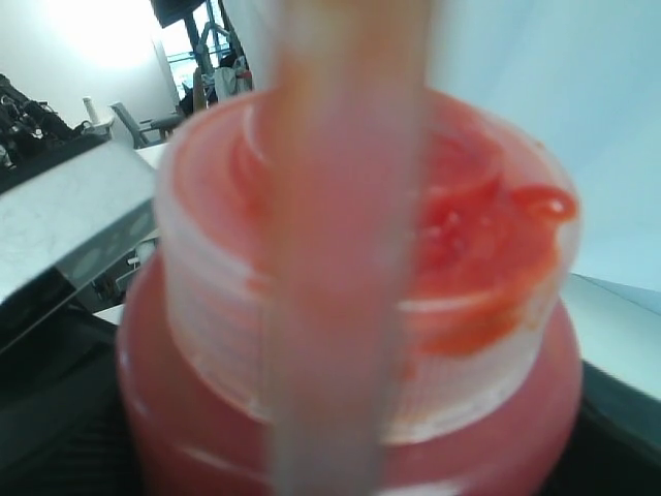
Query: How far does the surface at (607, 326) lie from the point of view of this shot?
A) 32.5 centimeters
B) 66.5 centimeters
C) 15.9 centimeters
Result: B
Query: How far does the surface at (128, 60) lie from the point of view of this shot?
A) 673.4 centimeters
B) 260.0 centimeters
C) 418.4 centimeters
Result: B
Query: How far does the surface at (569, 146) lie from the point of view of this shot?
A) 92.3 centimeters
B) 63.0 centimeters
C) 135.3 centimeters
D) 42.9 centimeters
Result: B
